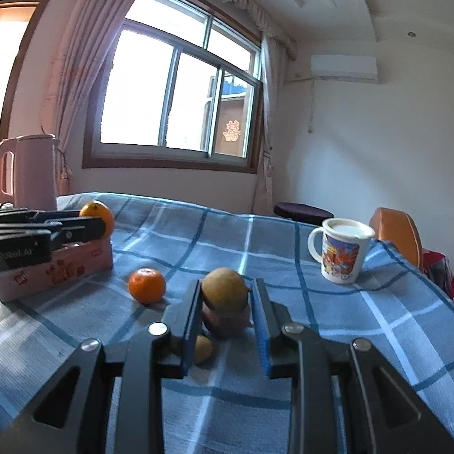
Prompt: Measure the width of the brown-yellow round fruit at <223, 286> from the image.
Response: 2.2 centimeters

Prompt: Which of these is closer to the viewer: the printed mug at <345, 239> or the orange at <145, 282>?
Response: The orange

Prompt: Tell me the distance between the orange at <145, 282> and the printed mug at <345, 239>.
Response: 30.3 centimeters

